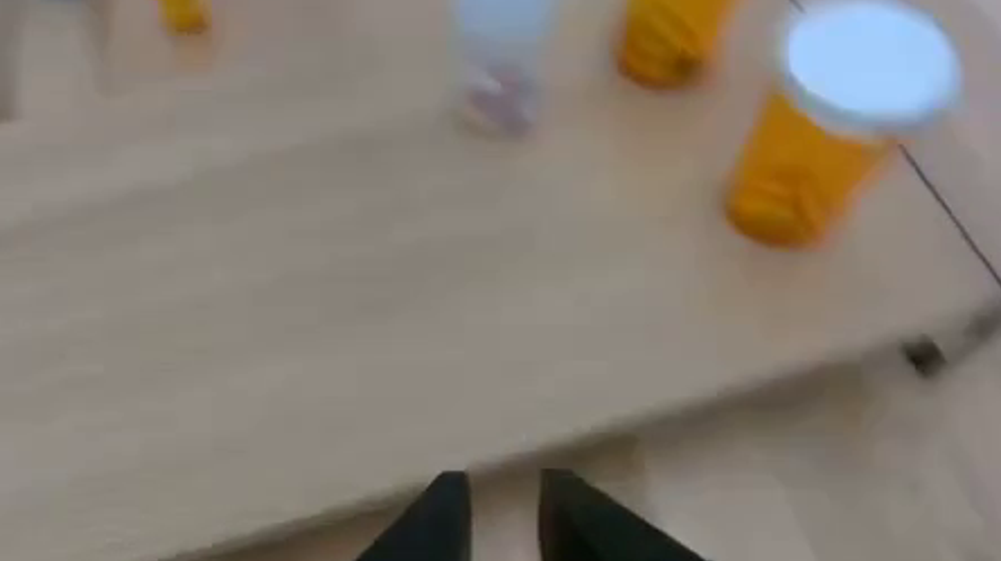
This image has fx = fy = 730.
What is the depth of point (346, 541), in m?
0.262
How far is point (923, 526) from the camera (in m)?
0.253
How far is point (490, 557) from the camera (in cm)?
25.6
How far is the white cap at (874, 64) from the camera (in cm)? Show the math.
Physical span ≈ 4.6 cm
Opposite edges: (781, 64), (959, 64)
Span in pixels = 959 − 781 = 178 px
Depth = focal length × physical span / span in pixels = 730 × 4.6 / 178 = 18.9 cm
